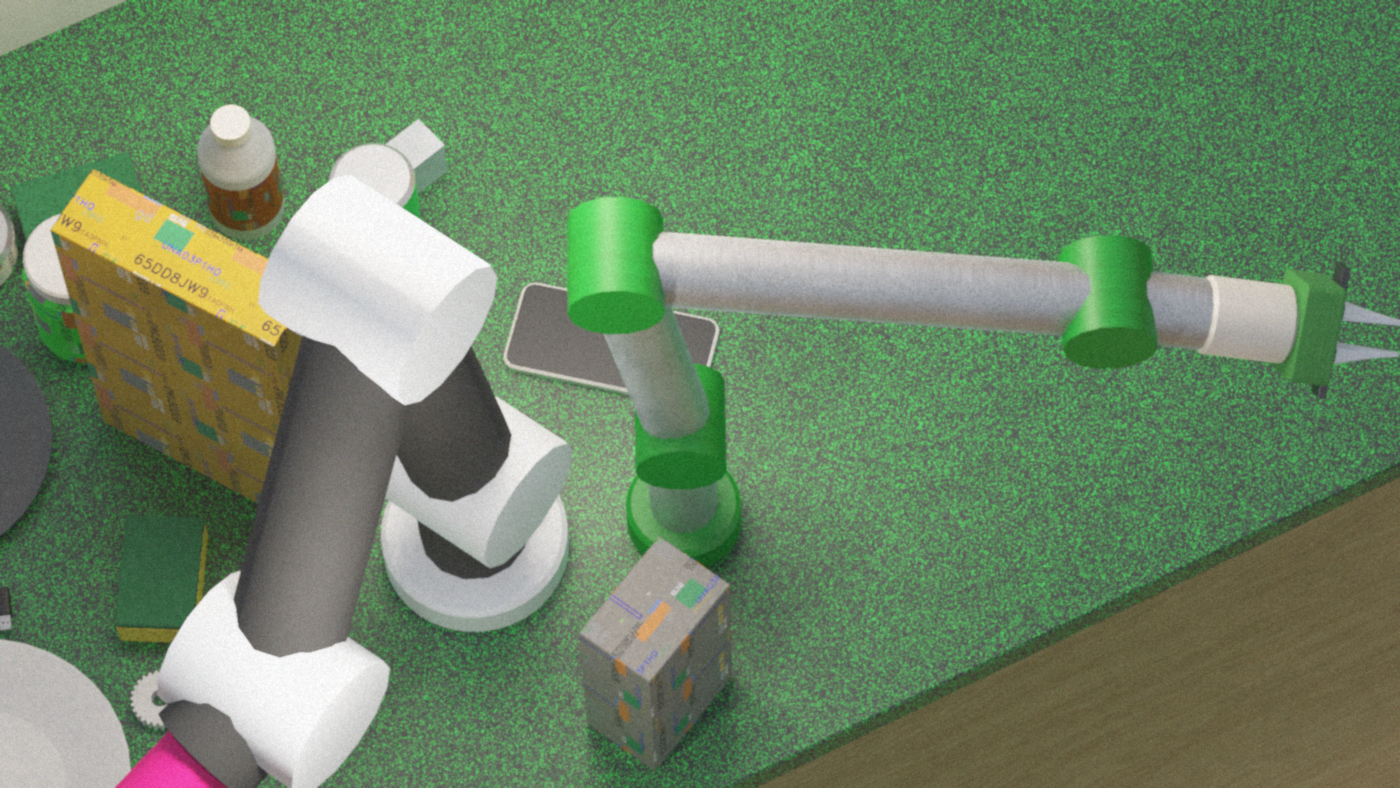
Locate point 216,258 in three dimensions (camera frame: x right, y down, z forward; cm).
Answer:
(-34.7, -9.7, 359.0)

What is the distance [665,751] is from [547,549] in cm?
18.2

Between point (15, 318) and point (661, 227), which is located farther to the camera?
point (15, 318)

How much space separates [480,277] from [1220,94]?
90.3 centimetres

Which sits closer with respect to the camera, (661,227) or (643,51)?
(661,227)

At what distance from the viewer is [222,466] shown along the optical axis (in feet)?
12.57

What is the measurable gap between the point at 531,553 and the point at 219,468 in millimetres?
252

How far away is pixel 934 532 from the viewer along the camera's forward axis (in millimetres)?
3839

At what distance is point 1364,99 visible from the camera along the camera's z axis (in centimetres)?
400.0

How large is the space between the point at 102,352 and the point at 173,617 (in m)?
0.21

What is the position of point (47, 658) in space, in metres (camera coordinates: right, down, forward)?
(-0.492, 0.200, 3.778)

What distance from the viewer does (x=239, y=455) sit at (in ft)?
12.43

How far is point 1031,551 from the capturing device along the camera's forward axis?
12.569ft

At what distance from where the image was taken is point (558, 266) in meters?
3.94

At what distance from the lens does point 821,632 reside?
3.80 meters

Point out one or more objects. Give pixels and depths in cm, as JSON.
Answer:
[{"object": "bottle", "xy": [240, 174], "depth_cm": 386.9}]

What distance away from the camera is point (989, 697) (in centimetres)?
455.1
